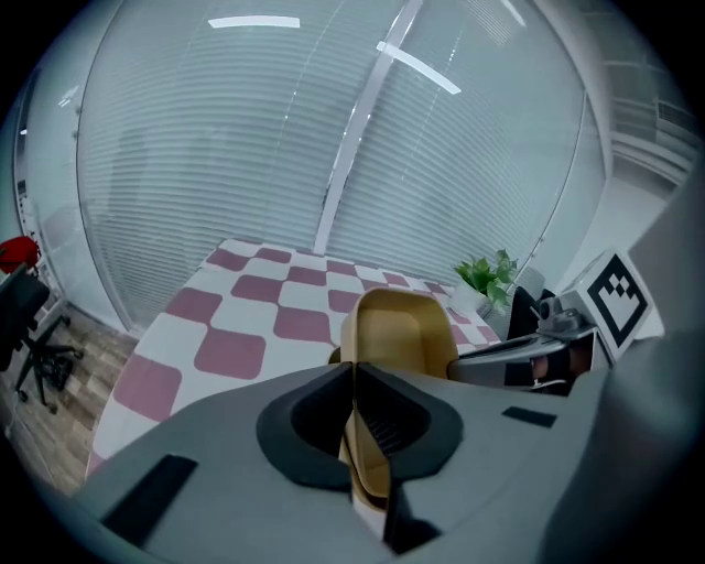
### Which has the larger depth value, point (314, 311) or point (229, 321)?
point (314, 311)

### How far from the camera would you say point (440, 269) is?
62.7 centimeters

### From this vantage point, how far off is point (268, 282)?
30.1 centimeters

